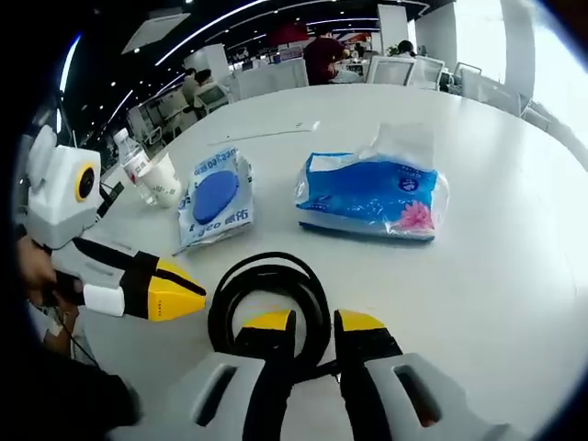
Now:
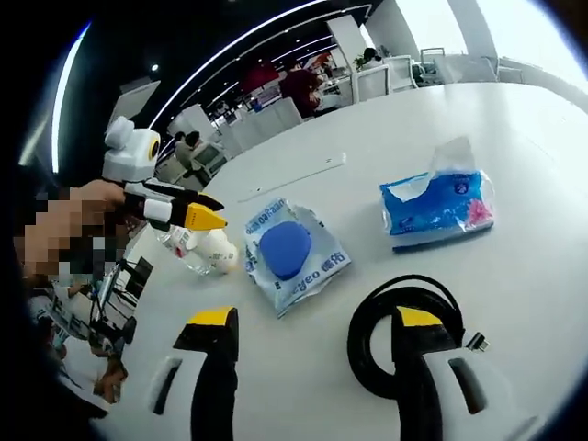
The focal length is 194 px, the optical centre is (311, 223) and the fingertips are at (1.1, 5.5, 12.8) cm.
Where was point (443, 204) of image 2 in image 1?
[375, 194]
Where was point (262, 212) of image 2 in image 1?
[213, 157]
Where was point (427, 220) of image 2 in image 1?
[347, 204]
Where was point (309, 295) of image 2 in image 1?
[203, 242]
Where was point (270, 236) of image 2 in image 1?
[208, 181]
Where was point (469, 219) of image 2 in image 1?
[401, 221]
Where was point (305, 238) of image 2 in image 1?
[231, 189]
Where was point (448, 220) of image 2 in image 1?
[372, 212]
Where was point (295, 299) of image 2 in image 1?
[191, 242]
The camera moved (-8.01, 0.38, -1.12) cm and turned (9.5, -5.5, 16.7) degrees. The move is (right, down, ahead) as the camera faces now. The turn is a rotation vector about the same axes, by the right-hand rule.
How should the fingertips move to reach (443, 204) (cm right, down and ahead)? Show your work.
Match in image 1: (375, 194)
Lens distortion: too large to triangulate
Depth by eye: about 18.5 cm
Right of the camera: about 15.1 cm
Down from the camera: about -2.2 cm
Offset = (right, down, depth) - fingertips = (15.1, -2.2, 18.5) - (1.1, 5.5, 12.8) = (14.0, -7.7, 5.7) cm
Between the fingers? no
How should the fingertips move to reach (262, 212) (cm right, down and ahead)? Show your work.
Match in image 1: (213, 157)
Lens distortion: too large to triangulate
Depth by eye: about 35.0 cm
Right of the camera: about -9.0 cm
Down from the camera: about -2.0 cm
Offset = (right, down, depth) - fingertips = (-9.0, -2.0, 35.0) - (1.1, 5.5, 12.8) = (-10.1, -7.5, 22.2) cm
Between the fingers? no
